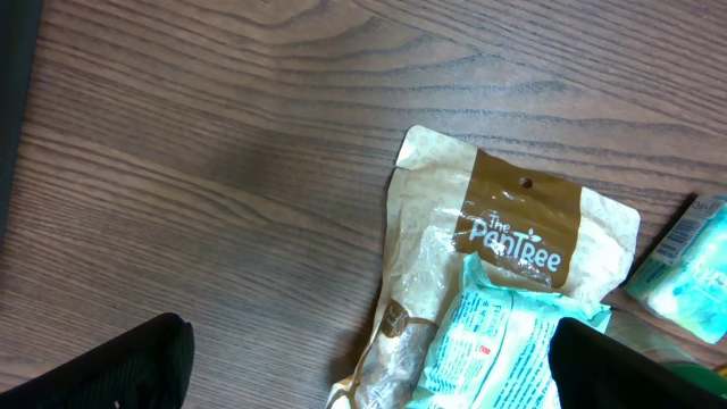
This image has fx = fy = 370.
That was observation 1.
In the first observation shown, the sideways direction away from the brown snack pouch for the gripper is left.
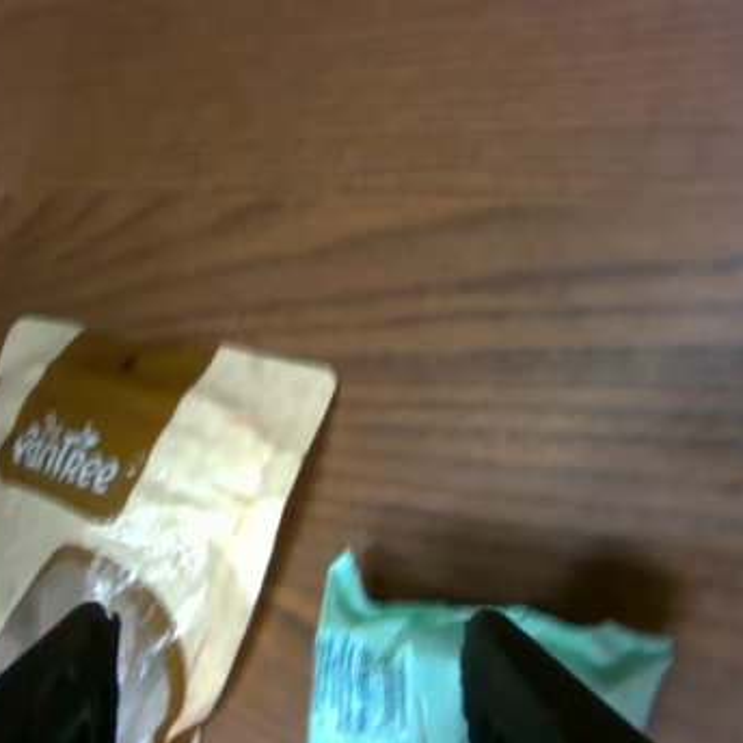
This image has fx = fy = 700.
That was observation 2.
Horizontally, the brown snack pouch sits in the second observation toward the left.
